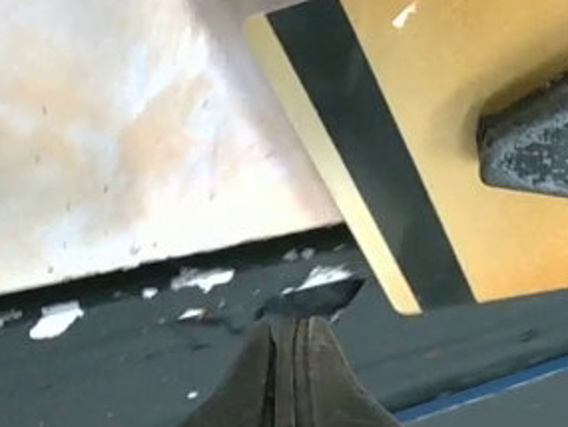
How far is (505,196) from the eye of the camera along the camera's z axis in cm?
16.2

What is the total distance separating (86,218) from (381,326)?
0.09 m

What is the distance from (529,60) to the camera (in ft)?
0.48

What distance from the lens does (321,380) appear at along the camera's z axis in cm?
11.4

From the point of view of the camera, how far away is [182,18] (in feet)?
0.51

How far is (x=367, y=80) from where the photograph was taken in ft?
0.51

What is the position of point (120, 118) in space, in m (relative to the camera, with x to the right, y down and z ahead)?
(-0.030, -0.018, 0.161)

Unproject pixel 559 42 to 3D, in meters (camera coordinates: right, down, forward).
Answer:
(0.046, -0.028, 0.143)

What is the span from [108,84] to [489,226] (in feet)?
0.25

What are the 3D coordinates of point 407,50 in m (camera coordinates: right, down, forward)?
(0.022, -0.028, 0.151)

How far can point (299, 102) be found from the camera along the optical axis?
15.8 cm

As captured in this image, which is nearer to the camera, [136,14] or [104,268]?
[136,14]

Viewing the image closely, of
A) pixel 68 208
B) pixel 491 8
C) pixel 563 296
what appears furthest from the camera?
pixel 563 296

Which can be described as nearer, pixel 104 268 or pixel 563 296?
pixel 104 268

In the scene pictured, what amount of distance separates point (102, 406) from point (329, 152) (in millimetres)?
78

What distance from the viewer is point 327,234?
19.9 centimetres

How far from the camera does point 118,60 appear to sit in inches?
6.08

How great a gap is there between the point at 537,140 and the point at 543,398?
146mm

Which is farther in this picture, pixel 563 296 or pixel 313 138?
pixel 563 296

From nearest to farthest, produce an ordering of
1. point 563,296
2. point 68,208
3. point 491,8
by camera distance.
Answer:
point 491,8
point 68,208
point 563,296

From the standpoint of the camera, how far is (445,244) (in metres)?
0.17

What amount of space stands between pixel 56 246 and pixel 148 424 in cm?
5.5

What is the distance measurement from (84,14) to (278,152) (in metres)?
0.05
